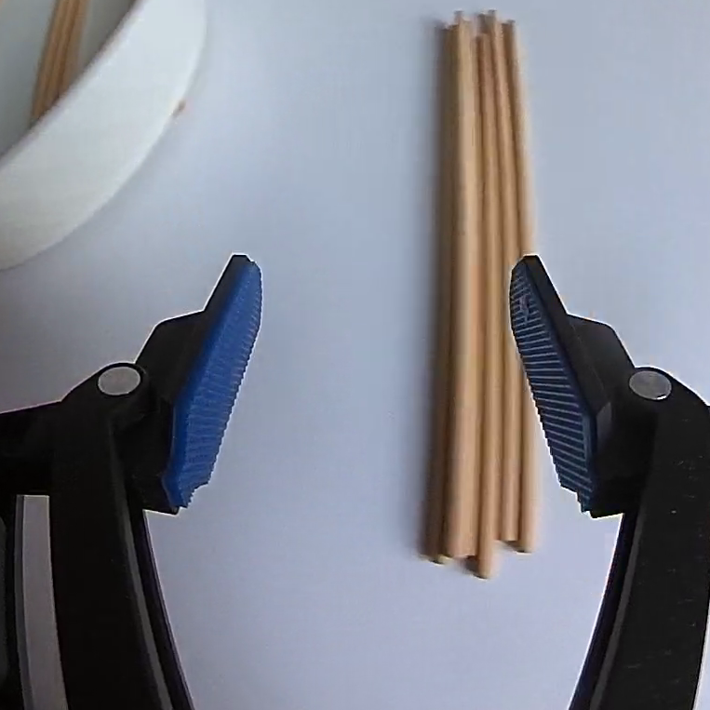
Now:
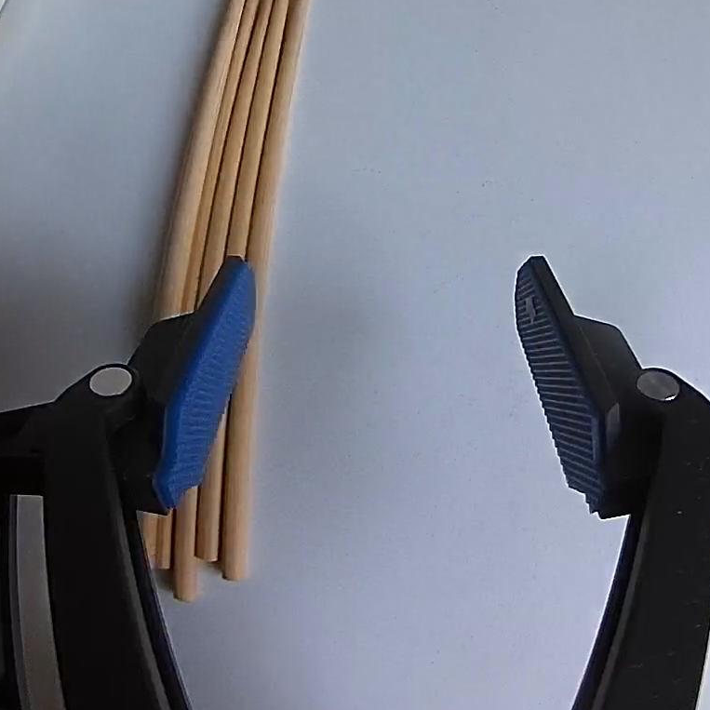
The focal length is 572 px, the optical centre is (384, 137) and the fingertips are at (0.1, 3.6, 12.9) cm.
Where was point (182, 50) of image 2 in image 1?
[414, 110]
